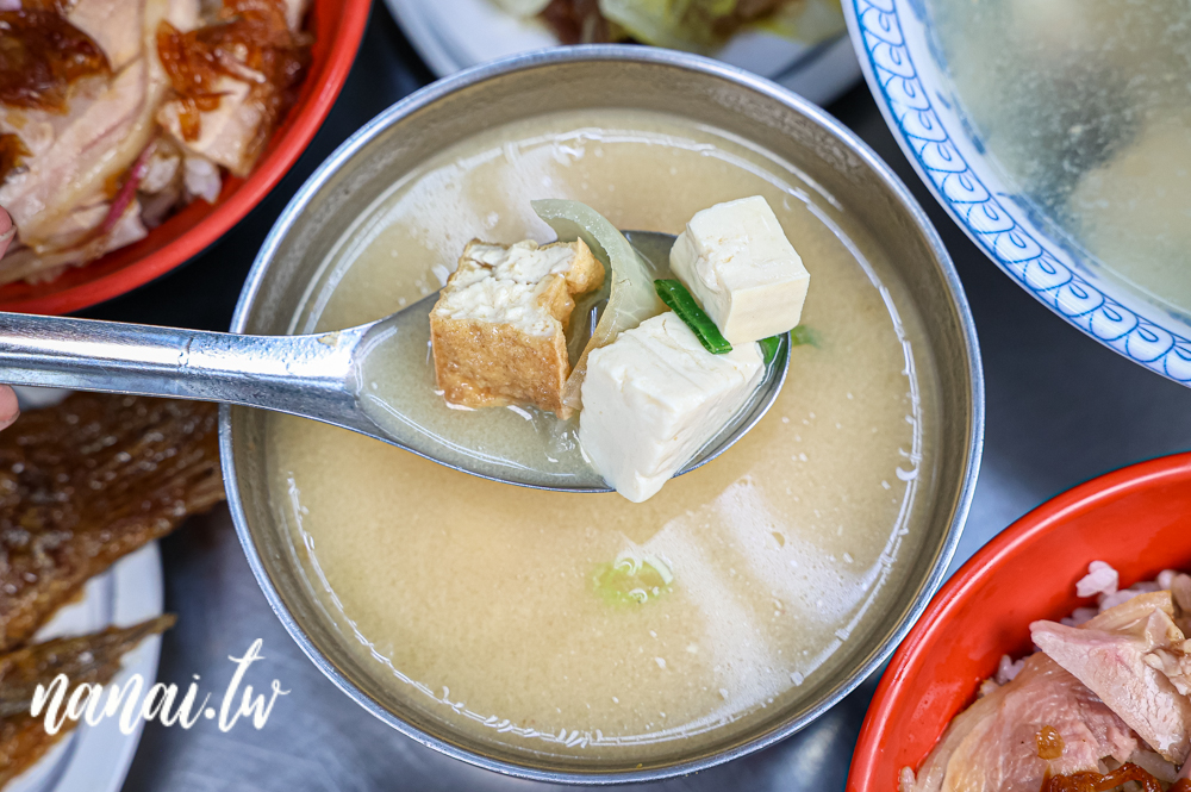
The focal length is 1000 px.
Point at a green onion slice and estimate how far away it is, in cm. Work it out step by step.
Position in the image: (692, 316)
Endpoints: (660, 280), (725, 351)
Span in pixels = √((725 - 660)² + (351 - 280)²) = 96 px
Real span ≈ 1.4 cm
Depth = focal length × real span / span in pixels = 1000 × 1.4 / 96 = 14.6 cm
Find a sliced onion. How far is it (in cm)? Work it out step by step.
Position in the image: (618, 280)
Endpoints: (580, 406), (585, 204)
Span in pixels = √((585 - 580)² + (406 - 204)²) = 202 px
Real span ≈ 3.0 cm
Depth = focal length × real span / span in pixels = 1000 × 3.0 / 202 = 14.9 cm
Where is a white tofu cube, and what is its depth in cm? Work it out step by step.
Position in the image: (660, 403)
Endpoints: (593, 462), (758, 345)
Span in pixels = √((758 - 593)² + (462 - 345)²) = 202 px
Real span ≈ 2.8 cm
Depth = focal length × real span / span in pixels = 1000 × 2.8 / 202 = 13.9 cm
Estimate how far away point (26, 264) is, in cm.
16.4
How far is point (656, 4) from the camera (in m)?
0.177
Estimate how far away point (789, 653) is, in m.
0.160
